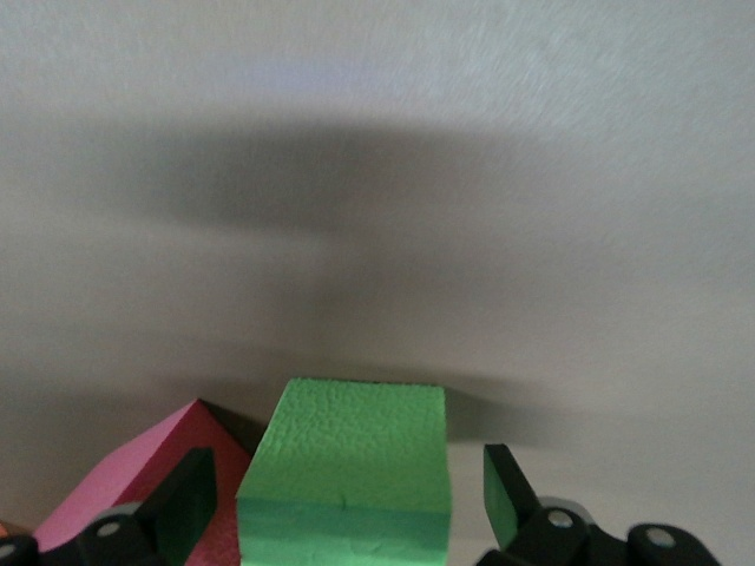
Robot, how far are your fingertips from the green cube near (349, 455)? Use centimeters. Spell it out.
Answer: three centimetres
